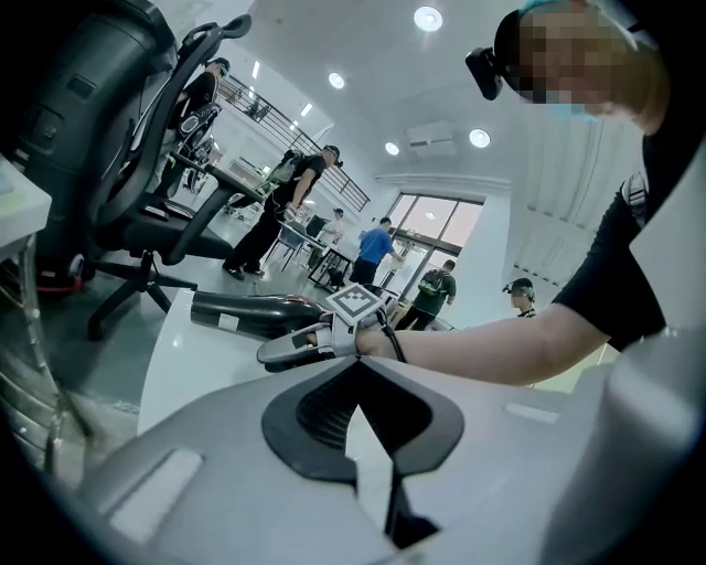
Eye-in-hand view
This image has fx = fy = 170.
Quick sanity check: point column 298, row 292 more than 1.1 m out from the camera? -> Yep
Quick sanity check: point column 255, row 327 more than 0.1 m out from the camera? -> Yep
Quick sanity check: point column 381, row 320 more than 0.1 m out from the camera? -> Yep
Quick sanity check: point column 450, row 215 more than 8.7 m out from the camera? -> Nope
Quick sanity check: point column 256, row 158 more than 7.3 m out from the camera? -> Nope
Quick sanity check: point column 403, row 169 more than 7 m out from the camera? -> Nope
